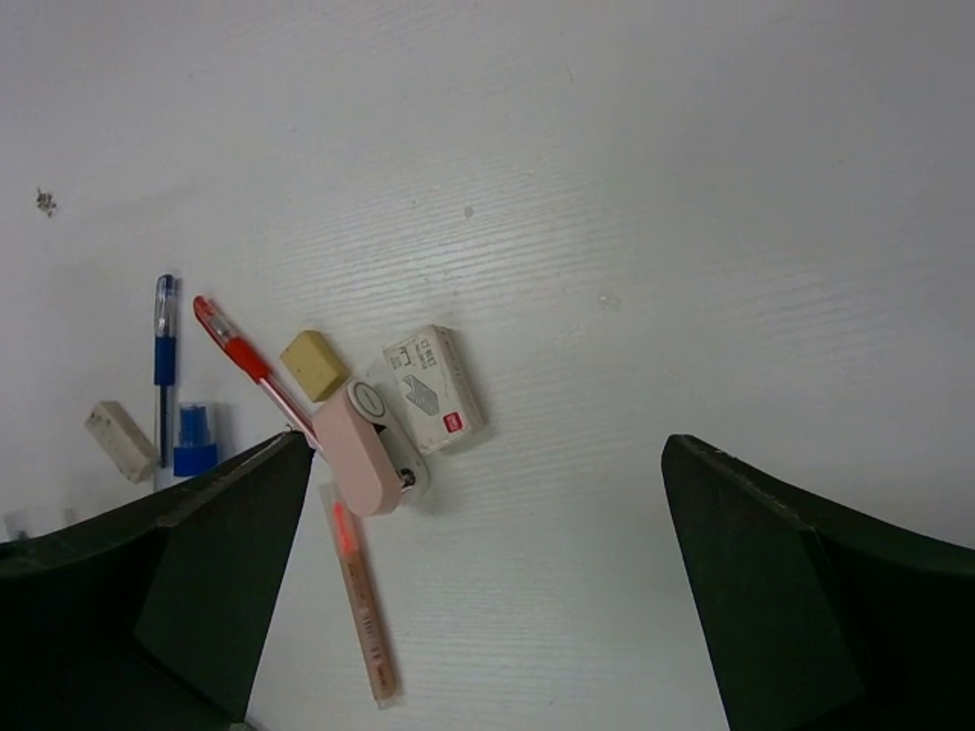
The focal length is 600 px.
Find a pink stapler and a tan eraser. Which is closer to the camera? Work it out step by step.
Pink stapler: at (381, 472), depth ≈ 27.2 cm
Tan eraser: at (320, 372), depth ≈ 30.8 cm
Comparison: 27.2 < 30.8
Answer: pink stapler
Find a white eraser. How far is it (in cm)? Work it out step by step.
Pixel: (110, 422)
Opposite edges: (107, 452), (139, 428)
Span in pixels = √((139 - 107)² + (452 - 428)²) = 40 px
Actual span ≈ 2.4 cm
Distance = focal length · actual span / span in pixels = 600 · 2.4 / 40 = 36.0 cm
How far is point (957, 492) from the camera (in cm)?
22.4
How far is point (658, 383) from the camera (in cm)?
26.1
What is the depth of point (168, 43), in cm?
35.7
